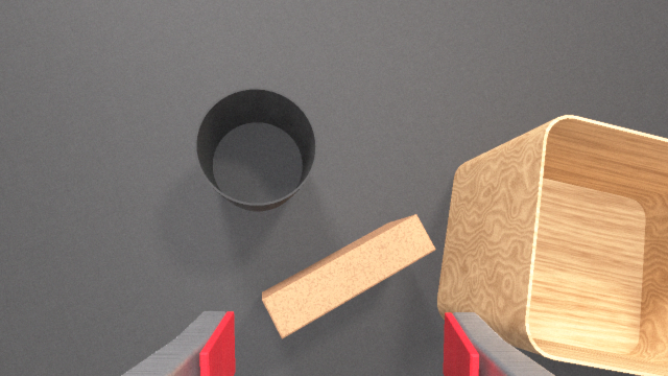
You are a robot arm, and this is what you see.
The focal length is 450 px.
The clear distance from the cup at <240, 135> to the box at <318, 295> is 0.039 metres.
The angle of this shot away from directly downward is 13 deg.
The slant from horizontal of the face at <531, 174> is 90 deg.
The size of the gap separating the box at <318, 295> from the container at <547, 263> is 0.027 metres.
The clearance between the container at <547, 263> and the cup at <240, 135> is 0.100 metres.
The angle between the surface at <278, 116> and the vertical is 3 deg.
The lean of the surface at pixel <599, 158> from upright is 0 deg.
